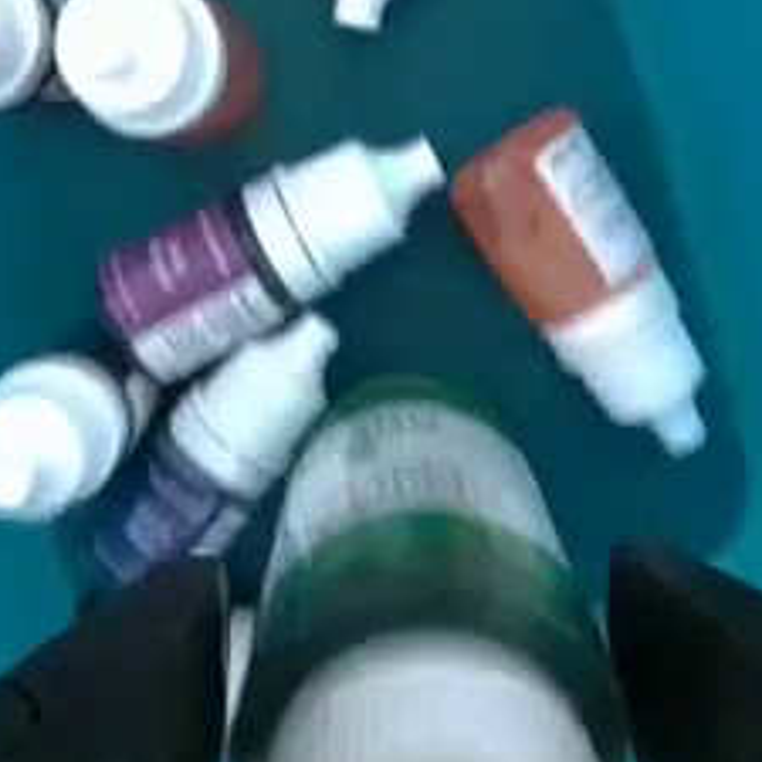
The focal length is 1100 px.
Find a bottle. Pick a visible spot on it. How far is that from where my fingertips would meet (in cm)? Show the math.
Where the fingertips would meet: at (421, 577), depth ≈ 10.9 cm
Bottle: at (540, 201), depth ≈ 14.1 cm
Forward = object depth - fingertip depth = 14.1 - 10.9 = 3.2 cm
Right of the fingertips ≈ 1.8 cm
Down from the fingertips ≈ -4.3 cm
Total distance = √(forward² + right² + down²) = √(3.2² + 1.8² + (-4.3)²) = 5.7 cm
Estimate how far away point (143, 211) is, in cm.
15.9
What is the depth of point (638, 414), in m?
0.151
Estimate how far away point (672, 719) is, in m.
0.092
